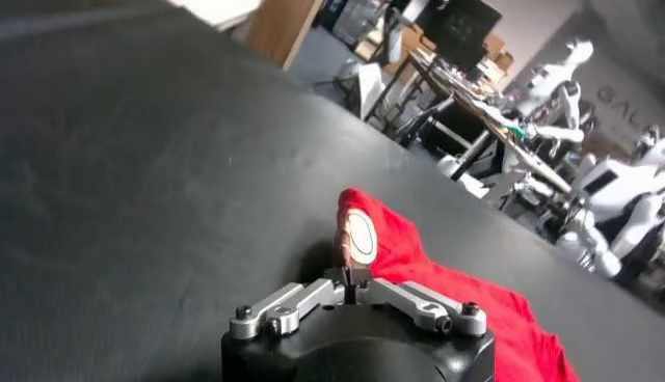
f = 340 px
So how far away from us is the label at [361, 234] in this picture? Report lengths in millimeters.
264 millimeters
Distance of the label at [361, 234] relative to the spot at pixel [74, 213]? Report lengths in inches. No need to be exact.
7 inches
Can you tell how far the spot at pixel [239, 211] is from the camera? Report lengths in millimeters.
253 millimeters
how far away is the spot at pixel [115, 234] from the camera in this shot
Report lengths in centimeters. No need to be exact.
18 centimeters
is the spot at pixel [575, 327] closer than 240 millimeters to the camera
Nope
